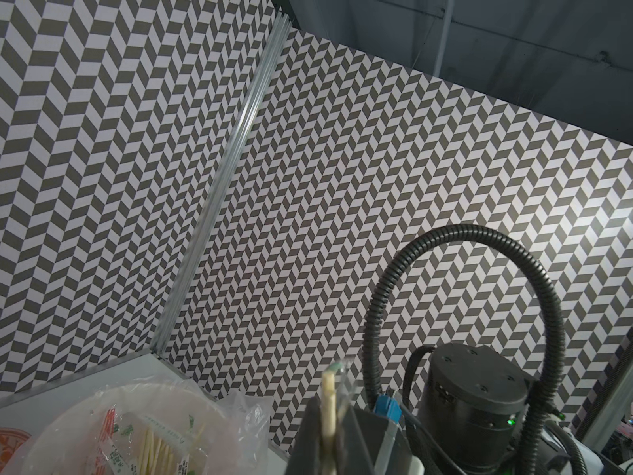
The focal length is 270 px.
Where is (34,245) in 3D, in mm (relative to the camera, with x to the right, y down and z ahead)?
(-442, 12, 410)

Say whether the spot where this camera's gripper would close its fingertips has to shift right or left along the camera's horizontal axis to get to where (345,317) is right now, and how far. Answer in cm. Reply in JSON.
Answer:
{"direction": "right", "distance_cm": 7.1}

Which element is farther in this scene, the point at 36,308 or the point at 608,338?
the point at 608,338

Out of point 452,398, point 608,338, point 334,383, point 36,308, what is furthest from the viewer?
point 608,338

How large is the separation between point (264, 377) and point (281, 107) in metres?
0.65

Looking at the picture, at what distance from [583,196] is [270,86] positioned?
2.315ft

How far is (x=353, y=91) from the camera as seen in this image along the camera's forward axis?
0.64m

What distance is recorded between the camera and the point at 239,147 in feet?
2.30

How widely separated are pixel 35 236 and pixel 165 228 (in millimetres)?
232

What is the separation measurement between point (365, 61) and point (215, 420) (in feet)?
2.35

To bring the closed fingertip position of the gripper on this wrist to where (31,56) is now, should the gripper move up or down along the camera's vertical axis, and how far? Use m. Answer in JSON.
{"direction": "up", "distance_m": 0.262}

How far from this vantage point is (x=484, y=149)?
562 mm

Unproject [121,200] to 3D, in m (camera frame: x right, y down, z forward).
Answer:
(-0.368, -0.063, 0.501)

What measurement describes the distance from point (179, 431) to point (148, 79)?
508mm

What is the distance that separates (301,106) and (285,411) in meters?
0.72

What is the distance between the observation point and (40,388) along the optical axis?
1.652ft

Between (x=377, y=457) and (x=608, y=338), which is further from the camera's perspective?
(x=608, y=338)

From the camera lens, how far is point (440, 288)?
1.871ft

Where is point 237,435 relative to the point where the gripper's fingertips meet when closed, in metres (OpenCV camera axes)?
(-0.095, 0.166, 0.211)

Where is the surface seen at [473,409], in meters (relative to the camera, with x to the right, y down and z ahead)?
(0.087, 0.089, 0.143)

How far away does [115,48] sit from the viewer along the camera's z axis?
40.2 cm

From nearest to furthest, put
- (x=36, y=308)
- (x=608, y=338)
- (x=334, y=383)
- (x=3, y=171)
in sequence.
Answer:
1. (x=334, y=383)
2. (x=3, y=171)
3. (x=36, y=308)
4. (x=608, y=338)

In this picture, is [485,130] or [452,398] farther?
[485,130]

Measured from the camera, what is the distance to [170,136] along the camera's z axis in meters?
0.54

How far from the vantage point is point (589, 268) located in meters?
0.50

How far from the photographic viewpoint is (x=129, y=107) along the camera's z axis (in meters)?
0.45

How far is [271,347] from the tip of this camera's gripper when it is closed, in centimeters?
62.8
